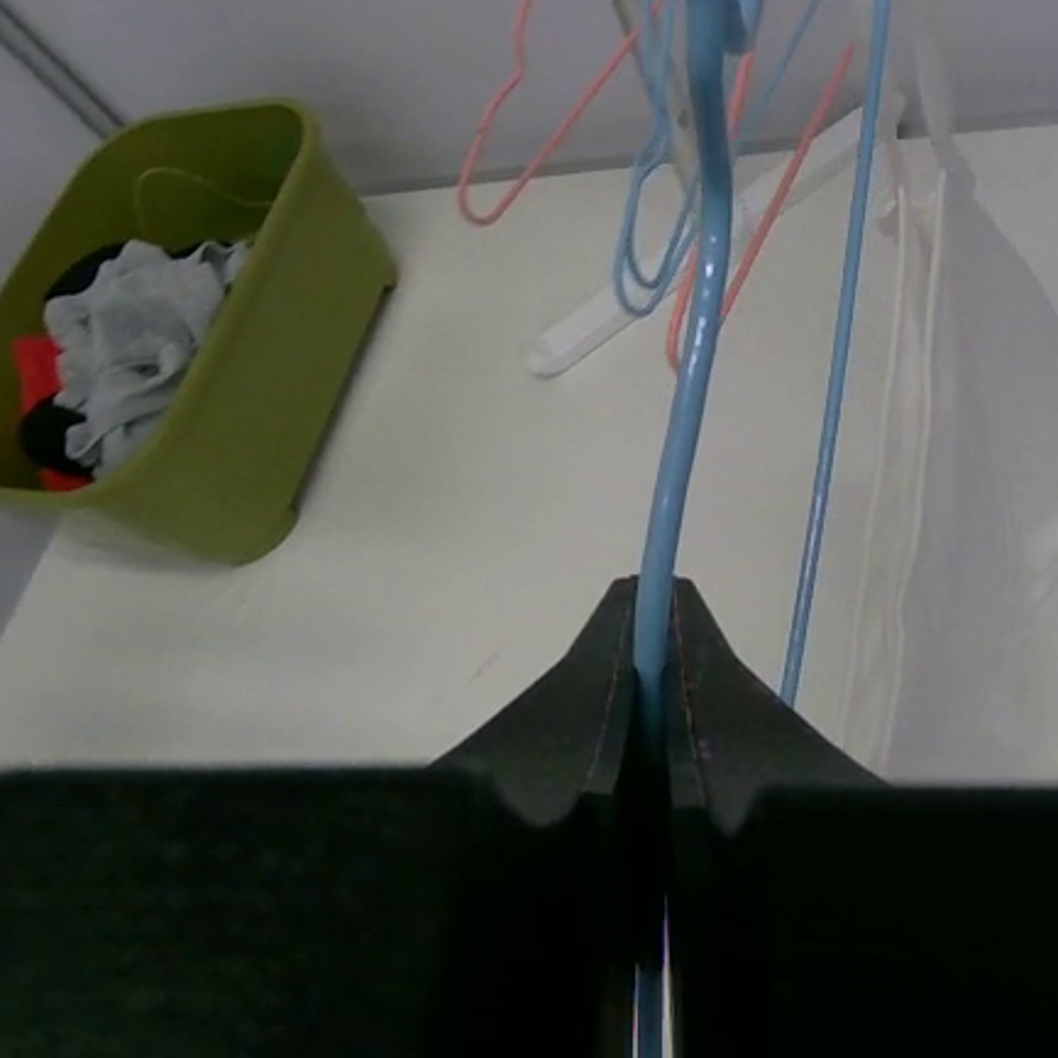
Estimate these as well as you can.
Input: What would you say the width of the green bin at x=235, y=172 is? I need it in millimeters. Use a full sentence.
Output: The width of the green bin at x=235, y=172 is 297 mm.
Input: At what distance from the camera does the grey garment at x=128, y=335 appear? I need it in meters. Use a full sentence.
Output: The grey garment at x=128, y=335 sits 0.687 m from the camera.
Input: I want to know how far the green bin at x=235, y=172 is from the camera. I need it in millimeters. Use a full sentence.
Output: Relative to the camera, the green bin at x=235, y=172 sits at a depth of 893 mm.
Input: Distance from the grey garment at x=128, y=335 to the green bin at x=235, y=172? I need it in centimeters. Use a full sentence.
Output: Measured point to point, the green bin at x=235, y=172 and the grey garment at x=128, y=335 are 27.9 cm apart.
